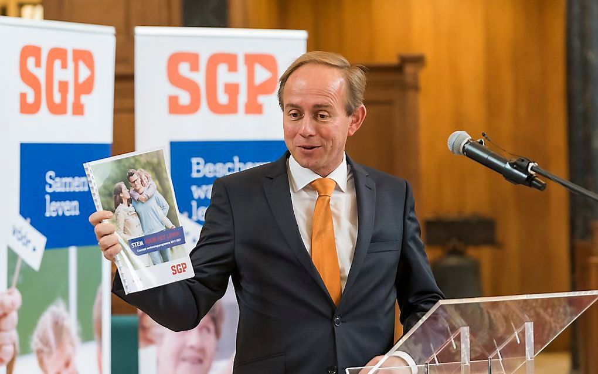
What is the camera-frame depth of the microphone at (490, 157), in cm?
277.9
